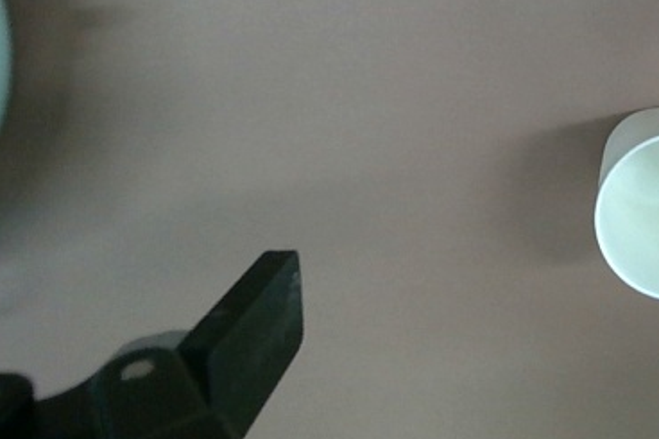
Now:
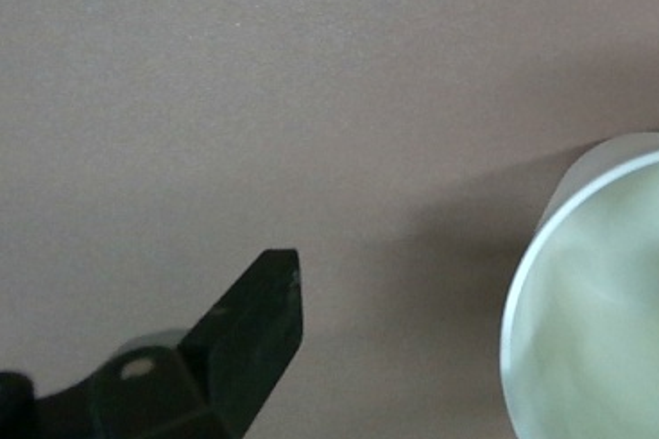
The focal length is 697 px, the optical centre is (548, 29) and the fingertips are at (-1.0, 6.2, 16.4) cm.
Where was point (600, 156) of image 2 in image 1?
[631, 131]
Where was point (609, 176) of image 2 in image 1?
[638, 147]
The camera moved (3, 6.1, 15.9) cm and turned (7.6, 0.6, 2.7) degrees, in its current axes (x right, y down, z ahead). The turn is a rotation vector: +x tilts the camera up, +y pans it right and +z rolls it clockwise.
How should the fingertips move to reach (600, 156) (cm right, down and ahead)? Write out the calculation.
Same point in image 1: (631, 131)
Lens distortion: small
Corrected for the turn = (631, 131) rotated by (-7.6, -0.6, -2.7) degrees = (633, 224)
Parallax in y = 224 − 156 = 68 px
Pixels from centre = 224 − 29 = 195 px
Depth = (focal length × move down − pixels from centre × move ahead) / parallax = (697 × 6.1 − 195 × 15.9) / 68 = (4251.7 − 3100.5) / 68 = 1151.2 / 68 = 16.9 cm
Right of the camera = (x − centre x) × depth / focal length = (600 − 548) × 16.9 / 697 = 1.3 cm
Down from the camera = (y − centre y) × depth / focal length = (156 − 29) × 16.9 / 697 = 3.1 cm
From the fingertips = (right, down, depth) − fingertips = (1.3, 3.1, 16.9) − (-1.0, 6.2, 16.4) = (2.3, -3.1, 0.5) cm
Between the fingers? no
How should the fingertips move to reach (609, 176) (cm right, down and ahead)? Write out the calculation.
Same point in image 1: (638, 147)
Lens distortion: small
Corrected for the turn = (638, 147) rotated by (-7.6, -0.6, -2.7) degrees = (641, 240)
Parallax in y = 240 − 176 = 64 px
Pixels from centre = 240 − 29 = 211 px
Depth = (focal length × move down − pixels from centre × move ahead) / parallax = (697 × 6.1 − 211 × 15.9) / 64 = (4251.7 − 3354.9) / 64 = 896.8 / 64 = 14.0 cm
Right of the camera = (x − centre x) × depth / focal length = (609 − 548) × 14.0 / 697 = 1.2 cm
Down from the camera = (y − centre y) × depth / focal length = (176 − 29) × 14.0 / 697 = 3.0 cm
From the fingertips = (right, down, depth) − fingertips = (1.2, 3.0, 14.0) − (-1.0, 6.2, 16.4) = (2.2, -3.2, -2.4) cm
Between the fingers? no
